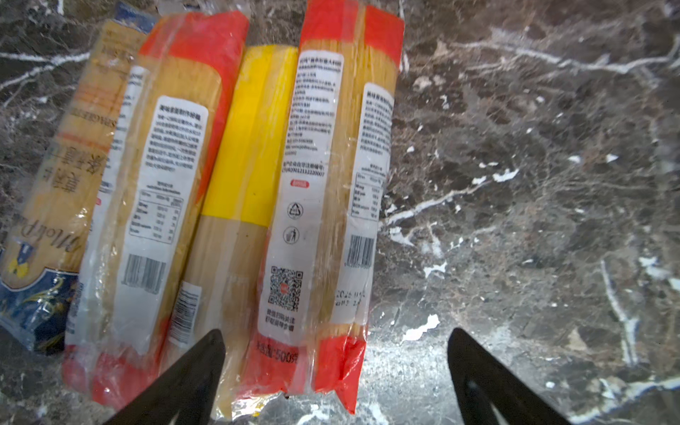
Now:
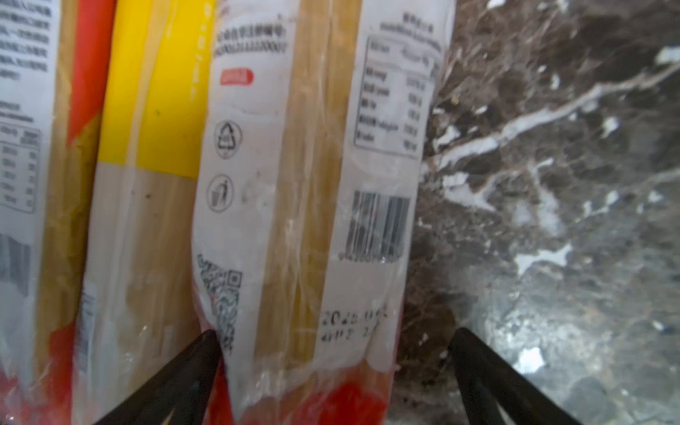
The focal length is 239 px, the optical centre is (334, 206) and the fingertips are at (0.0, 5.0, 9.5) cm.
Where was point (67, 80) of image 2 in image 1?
[199, 173]
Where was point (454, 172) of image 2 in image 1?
[394, 226]
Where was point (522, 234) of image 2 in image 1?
[426, 257]
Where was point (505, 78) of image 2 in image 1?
[415, 184]
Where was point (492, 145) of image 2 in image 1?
[411, 214]
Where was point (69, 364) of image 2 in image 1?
[164, 340]
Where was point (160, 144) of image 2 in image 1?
[252, 209]
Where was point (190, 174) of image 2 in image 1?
[265, 224]
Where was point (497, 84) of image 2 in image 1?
[412, 186]
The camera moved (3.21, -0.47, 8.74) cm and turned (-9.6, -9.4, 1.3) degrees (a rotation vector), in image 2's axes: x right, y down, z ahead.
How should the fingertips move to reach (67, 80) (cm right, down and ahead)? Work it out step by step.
Match in image 1: (199, 173)
Lens distortion: small
Corrected for the turn = (199, 173) rotated by (9.6, 9.4, -1.3) degrees = (242, 137)
Shift in x = 242 − 67 = 175 px
Pixels from centre = 242 − 334 = -92 px
Depth = (focal length × move right − pixels from centre × move ahead) ÷ shift = (239 × 3.21 − (-92) × 8.74) ÷ 175 = (767.19 − (-804.08)) ÷ 175 = 1571.27 ÷ 175 = 9.0 cm
Right of the camera ≈ -10.1 cm
Down from the camera ≈ -4.4 cm
Offset = (right, down, depth) − fingertips = (-10.1, -4.4, 9.0) − (0.0, 5.0, 9.5) = (-10.1, -9.4, -0.5) cm
Would the fingertips close on that exact spot? no
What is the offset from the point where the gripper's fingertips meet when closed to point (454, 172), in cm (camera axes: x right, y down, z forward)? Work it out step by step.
Match in image 1: (394, 226)
Lens distortion: small
Corrected for the turn = (394, 226) rotated by (9.6, 9.4, -1.3) degrees = (438, 184)
Shift in x = 438 − 454 = -16 px
Pixels from centre = 438 − 334 = 104 px
Depth = (focal length × move right − pixels from centre × move ahead) ÷ shift = (239 × 3.21 − 104 × 8.74) ÷ (-16) = (767.19 − 908.96) ÷ (-16) = -141.77 ÷ (-16) = 8.9 cm
Right of the camera = (x − centre x) × depth ÷ focal length = (454 − 334) × 8.9 ÷ 239 = 4.5 cm
Down from the camera = (y − centre y) × depth ÷ focal length = (172 − 206) × 8.9 ÷ 239 = -1.3 cm
Offset = (right, down, depth) − fingertips = (4.5, -1.3, 8.9) − (0.0, 5.0, 9.5) = (4.5, -6.3, -0.6) cm
Would the fingertips close on that exact spot? no
